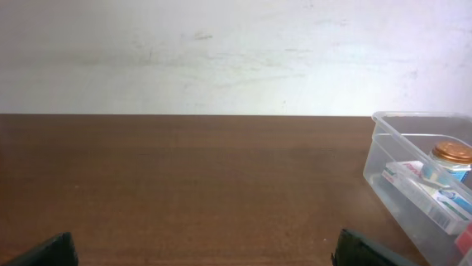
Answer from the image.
Q1. I need the distance between the fingertips and the container at pixel column 436, row 128.
(A) 209mm
(B) 441mm
A1. B

Q2. Left or right of the gripper: the jar?
(A) left
(B) right
A2. B

Q3. how far ahead of the gripper tips is the jar along its axis
(A) 113mm
(B) 80mm
(C) 158mm
(D) 221mm
A3. D

